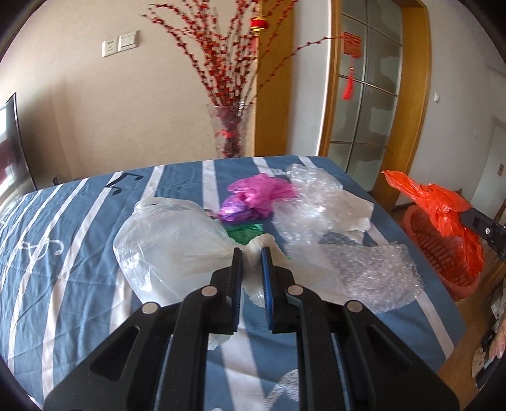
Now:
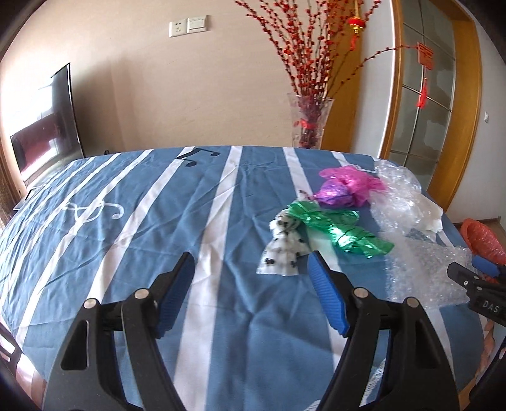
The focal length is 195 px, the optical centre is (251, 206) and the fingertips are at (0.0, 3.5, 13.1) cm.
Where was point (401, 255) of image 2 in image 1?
[308, 267]
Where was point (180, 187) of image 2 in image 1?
[105, 218]
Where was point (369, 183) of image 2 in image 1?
[275, 193]
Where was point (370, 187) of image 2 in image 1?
[275, 197]
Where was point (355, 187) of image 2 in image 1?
[254, 201]
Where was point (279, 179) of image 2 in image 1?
[191, 198]
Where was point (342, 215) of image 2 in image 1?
[244, 230]
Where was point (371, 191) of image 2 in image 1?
[274, 202]
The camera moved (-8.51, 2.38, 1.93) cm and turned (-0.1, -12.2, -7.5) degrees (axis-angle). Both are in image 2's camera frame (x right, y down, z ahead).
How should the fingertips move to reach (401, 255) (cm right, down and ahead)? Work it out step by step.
Match in image 1: (308, 267)
Lens distortion: too large to triangulate
Estimated depth ≈ 19.9 cm
Right of the camera ≈ 20.2 cm
Down from the camera ≈ 6.6 cm
From the fingertips = (right, down, depth) − fingertips = (20.2, 6.6, 19.9) − (0.0, 3.5, 13.1) = (20.2, 3.1, 6.8) cm
Is that point where the fingertips would close? no
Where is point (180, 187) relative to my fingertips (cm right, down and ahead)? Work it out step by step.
Match in image 1: (105, 218)
Lens distortion: too large to triangulate
Estimated depth ≈ 32.9 cm
Right of the camera ≈ -12.8 cm
Down from the camera ≈ -3.4 cm
From the fingertips = (right, down, depth) − fingertips = (-12.8, -3.4, 32.9) − (0.0, 3.5, 13.1) = (-12.8, -6.9, 19.8) cm
Is that point where the fingertips would close? no
